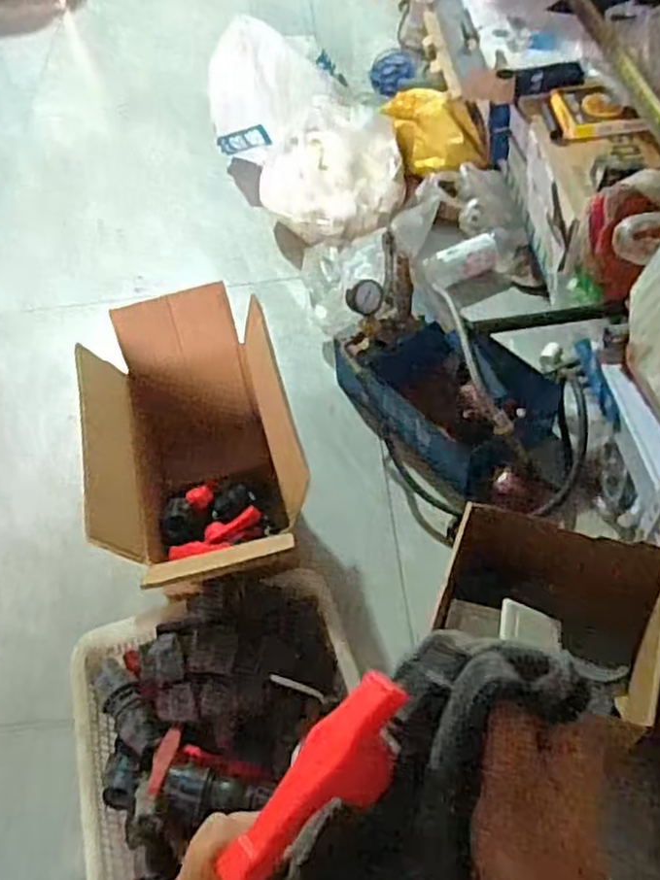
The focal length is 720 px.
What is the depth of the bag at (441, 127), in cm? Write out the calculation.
Endpoints: (415, 87), (450, 171)
Real span ≈ 17.4 cm
Apparent span = √((450 - 415)² + (171 - 87)²) = 91 px
Depth = focal length × real span / apparent span = 720 × 17.4 / 91 = 137.7 cm
